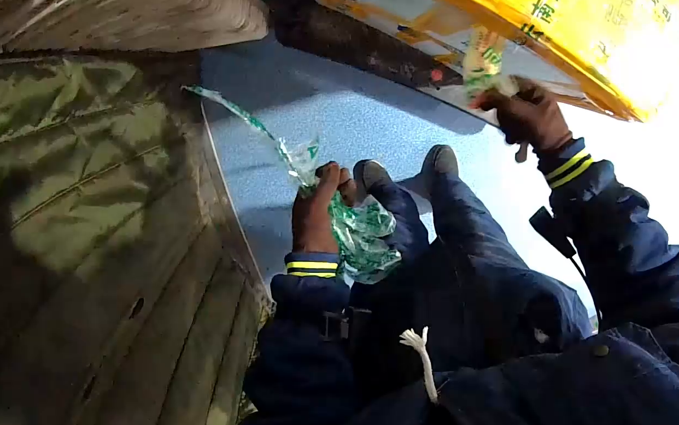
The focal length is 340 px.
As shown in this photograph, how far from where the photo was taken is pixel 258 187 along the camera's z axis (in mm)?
1221

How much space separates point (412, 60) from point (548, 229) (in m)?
0.689

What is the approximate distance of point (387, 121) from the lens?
112.6 cm

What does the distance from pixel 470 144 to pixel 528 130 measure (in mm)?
892

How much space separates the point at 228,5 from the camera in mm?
571

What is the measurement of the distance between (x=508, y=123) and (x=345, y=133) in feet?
2.763

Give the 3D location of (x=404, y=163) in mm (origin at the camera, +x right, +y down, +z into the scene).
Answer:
(232, -176, 1188)

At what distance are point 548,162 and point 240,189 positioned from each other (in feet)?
3.545

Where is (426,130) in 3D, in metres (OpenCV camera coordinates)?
(0.298, -0.293, 1.140)

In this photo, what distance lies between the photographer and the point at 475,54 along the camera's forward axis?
1.119 ft

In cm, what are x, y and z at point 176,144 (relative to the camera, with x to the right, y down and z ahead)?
(-53.4, -22.6, 98.5)

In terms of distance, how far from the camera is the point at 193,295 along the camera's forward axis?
0.878 meters

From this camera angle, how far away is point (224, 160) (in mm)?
1175

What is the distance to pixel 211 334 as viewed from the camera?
2.835 feet

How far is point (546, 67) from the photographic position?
35.1cm

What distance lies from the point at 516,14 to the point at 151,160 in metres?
0.888

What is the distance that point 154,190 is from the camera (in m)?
0.846
